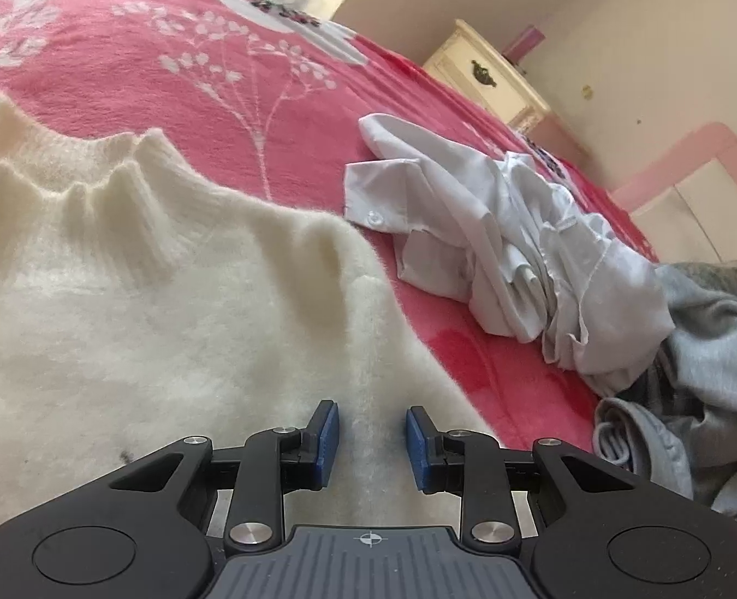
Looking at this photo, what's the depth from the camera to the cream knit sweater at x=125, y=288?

Roughly 0.122 m.

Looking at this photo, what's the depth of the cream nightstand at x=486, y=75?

Roughly 1.011 m.

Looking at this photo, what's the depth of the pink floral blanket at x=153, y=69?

Roughly 0.198 m.

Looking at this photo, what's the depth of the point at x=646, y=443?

Roughly 0.240 m.

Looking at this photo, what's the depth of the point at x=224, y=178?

Roughly 0.191 m.

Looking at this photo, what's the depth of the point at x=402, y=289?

Roughly 0.234 m.

